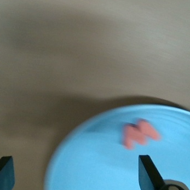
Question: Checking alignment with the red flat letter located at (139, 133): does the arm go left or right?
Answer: The answer is right.

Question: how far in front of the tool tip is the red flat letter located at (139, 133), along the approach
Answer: 4.8 centimeters in the pointing direction.

